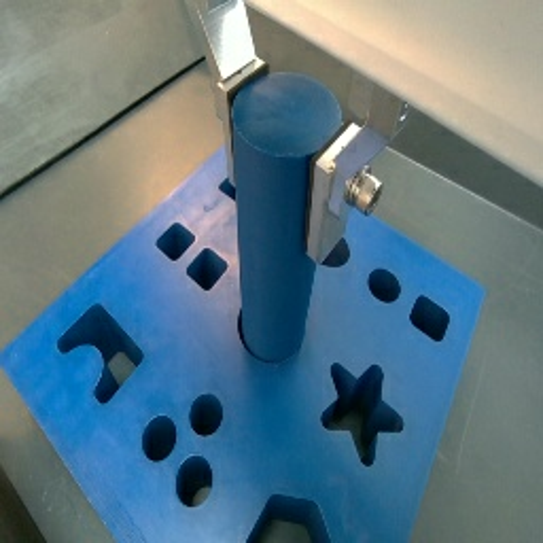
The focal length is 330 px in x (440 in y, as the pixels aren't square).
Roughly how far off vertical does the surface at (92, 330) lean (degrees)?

7°

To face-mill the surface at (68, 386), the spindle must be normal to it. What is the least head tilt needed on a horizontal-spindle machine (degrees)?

88°

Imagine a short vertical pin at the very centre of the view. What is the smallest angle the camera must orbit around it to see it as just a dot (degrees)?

39°

